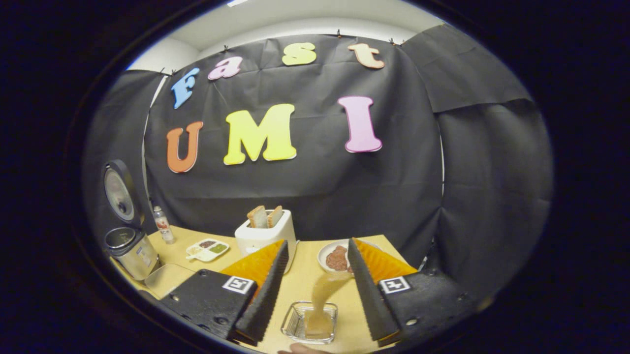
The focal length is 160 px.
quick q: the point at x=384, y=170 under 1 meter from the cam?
yes
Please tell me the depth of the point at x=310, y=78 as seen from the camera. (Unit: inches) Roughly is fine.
26 inches
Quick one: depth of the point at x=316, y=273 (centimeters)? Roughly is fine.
37 centimeters
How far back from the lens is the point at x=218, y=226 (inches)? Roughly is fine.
27 inches
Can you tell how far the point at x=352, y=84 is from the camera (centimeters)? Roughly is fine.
66 centimeters
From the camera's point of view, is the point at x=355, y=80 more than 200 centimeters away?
no
